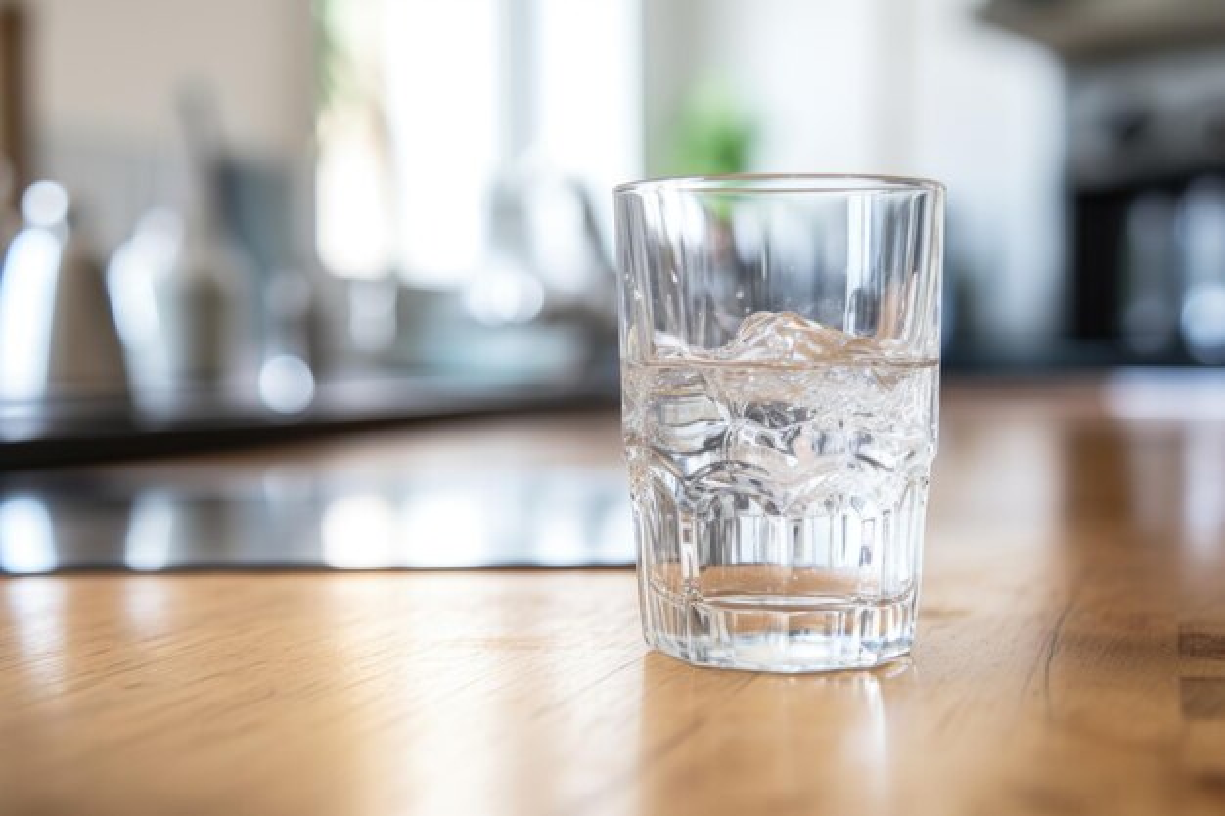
The camera sees the clear glass tumbler seen at 779,411 at a depth of 61.2 centimeters.
The span of the glass rim seen at 781,184 along its longest direction is 8.1 centimeters.
In reality, the clear glass tumbler seen at 779,411 is 7.8 centimeters wide.
